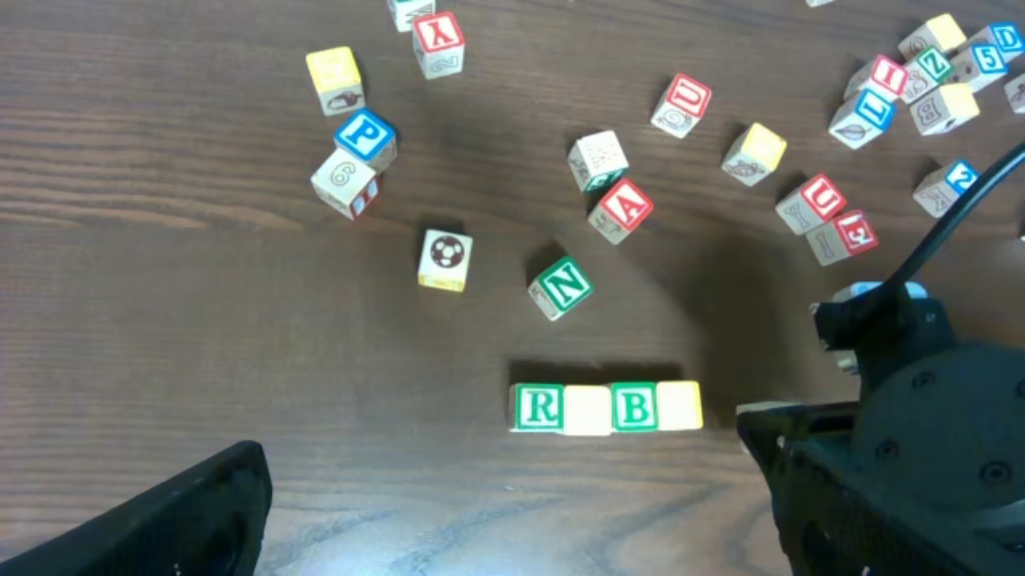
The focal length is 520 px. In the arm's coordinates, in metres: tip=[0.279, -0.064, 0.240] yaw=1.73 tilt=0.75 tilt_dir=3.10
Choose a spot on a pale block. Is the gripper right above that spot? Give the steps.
Pale block: at (439, 42)
Spot straight below the gripper: (443, 445)
Offset right in the picture ≈ -0.016 m
Offset up in the picture ≈ 0.273 m
Picture right, in the arm's axes = (cos(yaw), sin(yaw)) = (cos(1.73), sin(1.73)) = (-0.159, 0.987)
Picture up, in the arm's axes = (-sin(yaw), cos(yaw)) = (-0.987, -0.159)
Move = offset right × picture right + offset up × picture up = -0.016 × (-0.159, 0.987) + 0.273 × (-0.987, -0.159) = (-0.267, -0.059) m
New position = tip + move = (0.279, -0.064) + (-0.267, -0.059) = (0.012, -0.123) m
Distance to move = √((-0.267)² + (-0.059)²) = 0.273 m
Lined up (within 0.02 m)? 0.273 ≥ 0.02, so no
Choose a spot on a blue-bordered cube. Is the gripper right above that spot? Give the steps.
Blue-bordered cube: at (364, 136)
Spot straight below the gripper: (443, 445)
Offset right in the picture ≈ -0.061 m
Offset up in the picture ≈ 0.194 m
Picture right, in the arm's axes = (cos(yaw), sin(yaw)) = (cos(1.73), sin(1.73)) = (-0.159, 0.987)
Picture up, in the arm's axes = (-sin(yaw), cos(yaw)) = (-0.987, -0.159)
Move = offset right × picture right + offset up × picture up = -0.061 × (-0.159, 0.987) + 0.194 × (-0.987, -0.159) = (-0.182, -0.091) m
New position = tip + move = (0.279, -0.064) + (-0.182, -0.091) = (0.097, -0.155) m
Distance to move = √((-0.182)² + (-0.091)²) = 0.203 m
Lined up (within 0.02 m)? 0.203 ≥ 0.02, so no
